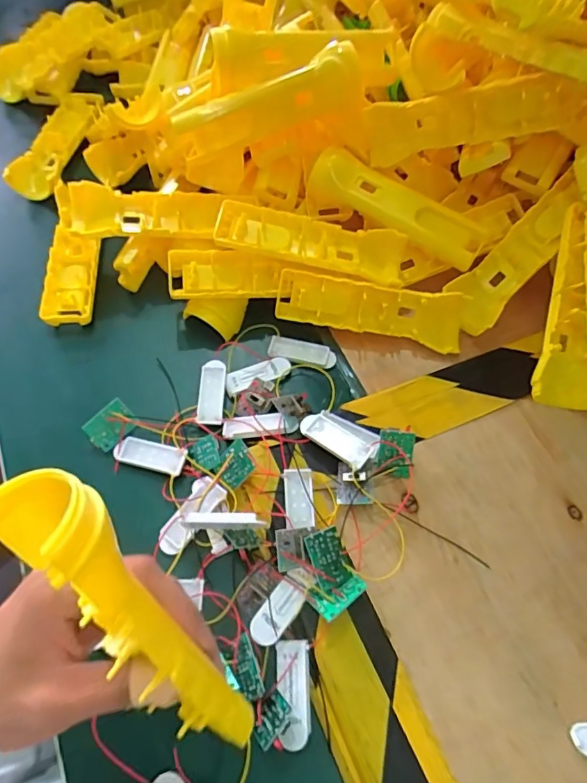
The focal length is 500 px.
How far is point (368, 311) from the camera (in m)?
0.423
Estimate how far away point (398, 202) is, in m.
0.424
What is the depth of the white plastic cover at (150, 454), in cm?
38.5
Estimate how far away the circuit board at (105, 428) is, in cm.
39.1
